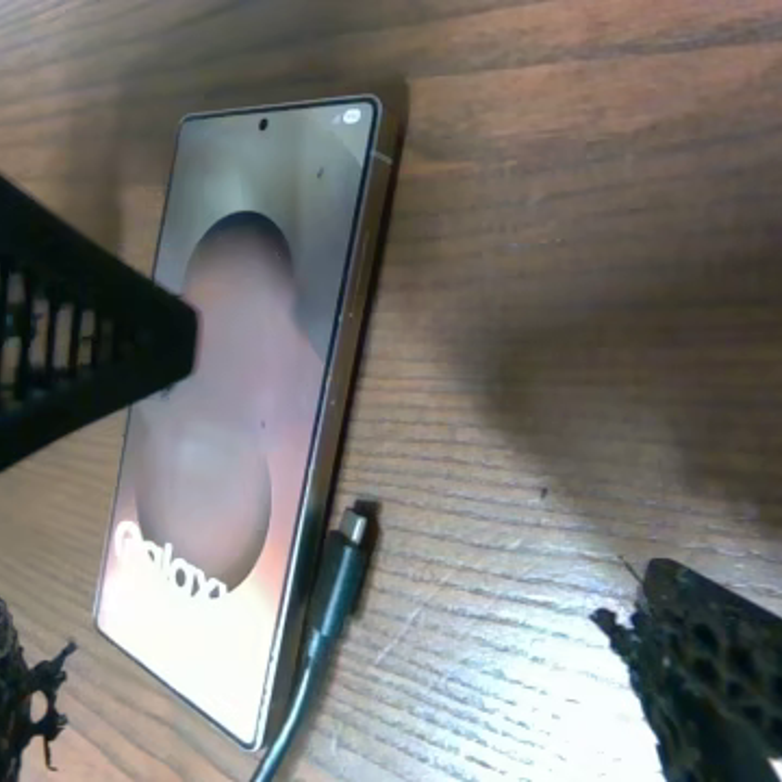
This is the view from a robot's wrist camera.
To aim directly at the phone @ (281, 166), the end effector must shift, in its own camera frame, up.
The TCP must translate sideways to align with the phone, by 0.6cm left.
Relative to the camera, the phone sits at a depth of 18.5cm.
